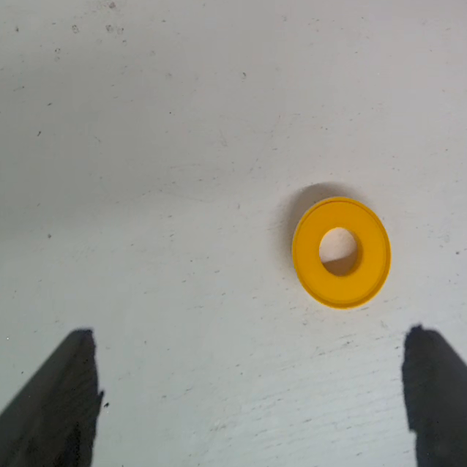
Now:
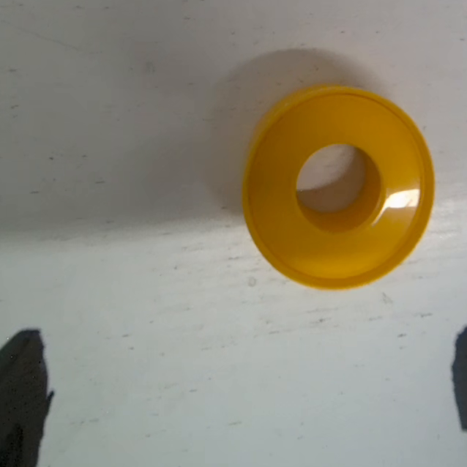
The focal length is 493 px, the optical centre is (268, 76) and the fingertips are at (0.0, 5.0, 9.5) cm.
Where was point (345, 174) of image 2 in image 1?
[345, 249]
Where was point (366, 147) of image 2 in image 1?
[352, 228]
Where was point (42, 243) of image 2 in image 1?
[188, 311]
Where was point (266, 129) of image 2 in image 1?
[299, 225]
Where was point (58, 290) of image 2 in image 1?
[198, 340]
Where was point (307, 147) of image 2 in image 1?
[321, 231]
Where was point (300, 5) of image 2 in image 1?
[308, 162]
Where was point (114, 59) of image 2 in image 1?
[220, 203]
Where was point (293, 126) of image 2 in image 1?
[312, 220]
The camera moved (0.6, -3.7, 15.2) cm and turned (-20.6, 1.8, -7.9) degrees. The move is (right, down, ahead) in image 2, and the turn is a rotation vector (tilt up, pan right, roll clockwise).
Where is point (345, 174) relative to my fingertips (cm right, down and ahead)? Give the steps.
In image 1: (345, 249)
Lens distortion: small, but non-square pixels can throw off triangulation
Depth by eye ~ 15.8 cm
Right of the camera ~ 2.5 cm
Down from the camera ~ 2.9 cm
From the fingertips = (right, down, depth) - fingertips = (2.5, 2.9, 15.8) - (0.0, 5.0, 9.5) = (2.5, -2.1, 6.3) cm
Between the fingers? no
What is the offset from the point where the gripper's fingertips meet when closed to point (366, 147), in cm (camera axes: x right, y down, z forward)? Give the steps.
In image 1: (352, 228)
Lens distortion: small, but non-square pixels can throw off triangulation
Depth by eye ~ 14.1 cm
Right of the camera = (x - centre x) * depth / focal length = (366 - 268) * 14.1 / 493 = 2.8 cm
Down from the camera = (y - centre y) * depth / focal length = (147 - 76) * 14.1 / 493 = 2.0 cm
From the fingertips = (right, down, depth) - fingertips = (2.8, 2.0, 14.1) - (0.0, 5.0, 9.5) = (2.8, -3.0, 4.6) cm
Between the fingers? no
